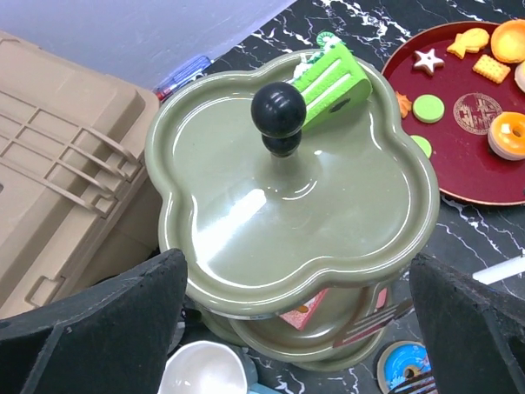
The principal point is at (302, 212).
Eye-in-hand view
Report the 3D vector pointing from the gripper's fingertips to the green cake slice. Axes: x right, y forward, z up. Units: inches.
0.9, 3.5, 3.9
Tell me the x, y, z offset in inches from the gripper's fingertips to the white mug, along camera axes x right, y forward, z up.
-3.2, 7.4, -5.6
